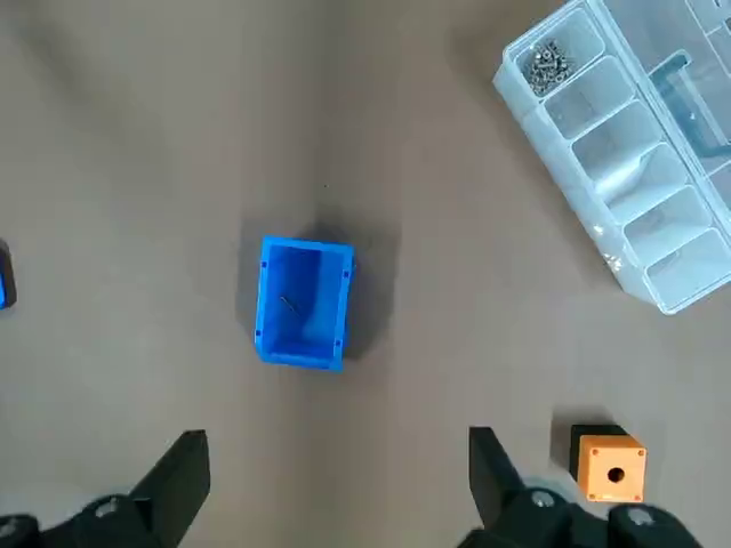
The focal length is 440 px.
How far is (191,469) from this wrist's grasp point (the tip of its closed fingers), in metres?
0.052

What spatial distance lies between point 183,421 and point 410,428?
1.128 ft

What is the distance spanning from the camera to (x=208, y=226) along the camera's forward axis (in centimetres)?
62.4

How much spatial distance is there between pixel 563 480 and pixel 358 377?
33.5cm

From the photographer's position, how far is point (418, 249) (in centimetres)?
60.7

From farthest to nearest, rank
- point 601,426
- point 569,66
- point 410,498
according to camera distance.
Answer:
1. point 410,498
2. point 601,426
3. point 569,66

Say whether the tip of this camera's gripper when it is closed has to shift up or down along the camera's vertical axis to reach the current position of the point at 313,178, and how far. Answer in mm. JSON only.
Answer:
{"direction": "up", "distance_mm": 188}

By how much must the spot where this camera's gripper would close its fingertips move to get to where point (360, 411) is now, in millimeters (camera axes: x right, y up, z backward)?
(-1, -144, -491)

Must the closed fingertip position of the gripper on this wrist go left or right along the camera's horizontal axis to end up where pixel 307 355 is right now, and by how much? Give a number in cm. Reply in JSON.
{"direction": "left", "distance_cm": 7.2}

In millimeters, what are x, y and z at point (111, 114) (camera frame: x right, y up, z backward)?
(-356, 225, -611)

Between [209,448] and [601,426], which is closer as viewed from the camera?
[601,426]

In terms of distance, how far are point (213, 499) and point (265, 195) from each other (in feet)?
1.559

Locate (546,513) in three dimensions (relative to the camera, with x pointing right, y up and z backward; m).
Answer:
(0.037, -0.049, -0.091)

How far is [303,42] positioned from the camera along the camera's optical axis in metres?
0.580

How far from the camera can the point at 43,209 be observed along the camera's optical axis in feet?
2.093

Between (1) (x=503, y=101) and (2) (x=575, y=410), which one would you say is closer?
(1) (x=503, y=101)

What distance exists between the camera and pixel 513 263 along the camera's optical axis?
601 mm

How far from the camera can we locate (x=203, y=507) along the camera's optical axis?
0.687 m

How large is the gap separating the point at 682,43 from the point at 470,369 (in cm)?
49.0

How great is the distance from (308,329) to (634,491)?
0.481m

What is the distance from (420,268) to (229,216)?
278 mm

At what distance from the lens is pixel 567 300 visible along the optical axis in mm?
603

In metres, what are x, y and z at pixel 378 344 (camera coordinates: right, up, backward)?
(0.017, -0.097, -0.630)

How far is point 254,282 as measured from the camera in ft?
2.069

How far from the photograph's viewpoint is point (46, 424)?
686 mm

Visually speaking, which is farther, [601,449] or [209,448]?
[209,448]

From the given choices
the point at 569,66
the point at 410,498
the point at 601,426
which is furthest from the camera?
the point at 410,498
